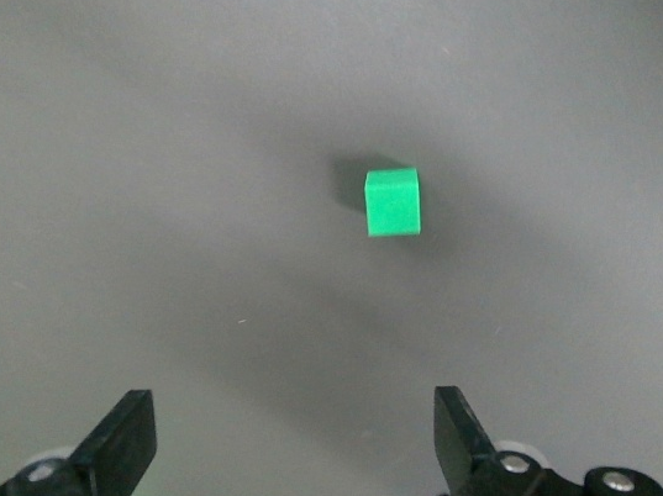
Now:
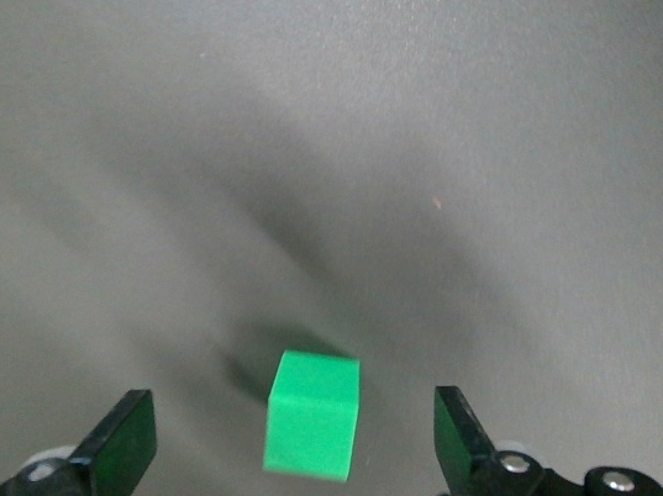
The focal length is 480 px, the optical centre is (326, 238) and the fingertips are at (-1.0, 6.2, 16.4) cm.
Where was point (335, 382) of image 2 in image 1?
[402, 177]
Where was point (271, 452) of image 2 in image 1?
[371, 224]
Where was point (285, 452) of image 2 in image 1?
[379, 223]
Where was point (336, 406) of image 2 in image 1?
[403, 184]
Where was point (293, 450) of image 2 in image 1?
[384, 221]
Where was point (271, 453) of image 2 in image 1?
[371, 225]
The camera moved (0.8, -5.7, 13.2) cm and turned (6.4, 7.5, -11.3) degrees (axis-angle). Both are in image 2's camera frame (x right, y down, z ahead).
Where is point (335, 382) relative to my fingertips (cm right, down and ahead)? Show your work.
Same point in image 1: (402, 177)
Lens distortion: small
Without the rotation = (402, 177) rotated by (-6.4, -7.5, 11.3) degrees = (344, 241)
Disparity in y = 241 − 382 = -141 px
Pixels from centre = 241 − 238 = 3 px
Depth = (focal length × move down − pixels from centre × move ahead) ÷ disparity = (480 × (-5.7) − 3 × 13.2) ÷ (-141) = (-2736 − 39.6) ÷ (-141) = -2775.6 ÷ (-141) = 19.7 cm
Right of the camera = (x − centre x) × depth ÷ focal length = (335 − 326) × 19.7 ÷ 480 = 0.4 cm
Down from the camera = (y − centre y) × depth ÷ focal length = (382 − 238) × 19.7 ÷ 480 = 5.9 cm
Offset = (right, down, depth) − fingertips = (0.4, 5.9, 19.7) − (-1.0, 6.2, 16.4) = (1.4, -0.3, 3.3) cm
Between the fingers? no
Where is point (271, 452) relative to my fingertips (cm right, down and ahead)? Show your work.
Same point in image 1: (371, 224)
Lens distortion: small
Without the rotation = (371, 224) rotated by (-6.4, -7.5, 11.3) degrees = (305, 280)
Disparity in y = 280 − 452 = -172 px
Pixels from centre = 280 − 238 = 42 px
Depth = (focal length × move down − pixels from centre × move ahead) ÷ disparity = (480 × (-5.7) − 42 × 13.2) ÷ (-172) = (-2736 − 554.4) ÷ (-172) = -3290.4 ÷ (-172) = 19.1 cm
Right of the camera = (x − centre x) × depth ÷ focal length = (271 − 326) × 19.1 ÷ 480 = -2.2 cm
Down from the camera = (y − centre y) × depth ÷ focal length = (452 − 238) × 19.1 ÷ 480 = 8.5 cm
Offset = (right, down, depth) − fingertips = (-2.2, 8.5, 19.1) − (-1.0, 6.2, 16.4) = (-1.2, 2.3, 2.7) cm
Between the fingers? no
